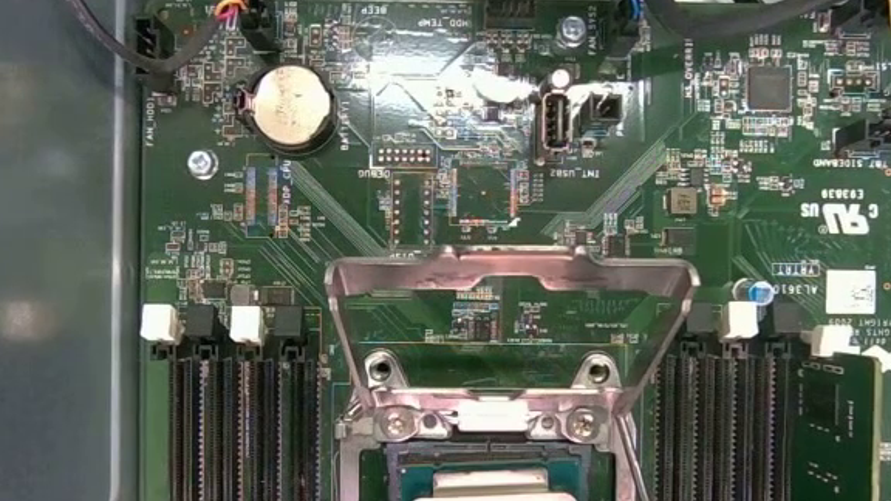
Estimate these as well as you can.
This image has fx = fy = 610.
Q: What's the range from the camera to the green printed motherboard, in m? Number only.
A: 0.159
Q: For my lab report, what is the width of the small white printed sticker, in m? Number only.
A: 0.014
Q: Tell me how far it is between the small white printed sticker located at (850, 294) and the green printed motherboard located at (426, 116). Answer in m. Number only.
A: 0.121
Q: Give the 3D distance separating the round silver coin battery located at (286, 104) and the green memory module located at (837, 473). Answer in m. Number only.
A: 0.157
